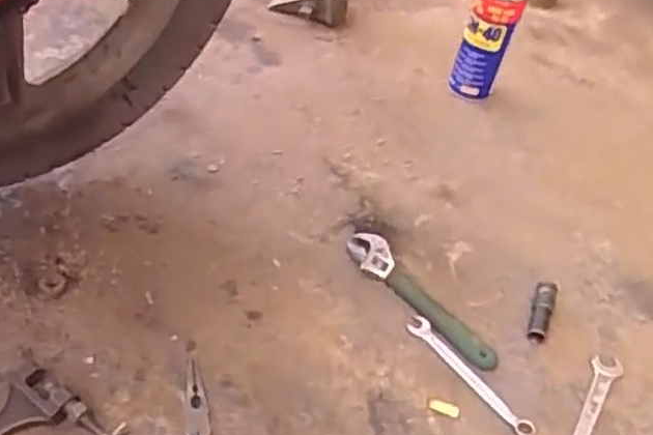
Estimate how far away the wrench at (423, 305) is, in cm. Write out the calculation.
Edges: (352, 235), (490, 371)
Real span parallel to the image plane ≈ 20.4 cm
Span in the image = √((490 − 352)² + (371 − 235)²) = 194 px
Focal length ≈ 690 px
Distance from the camera = focal length × real span / span in the image = 690 × 20.4 / 194 = 72.6 cm
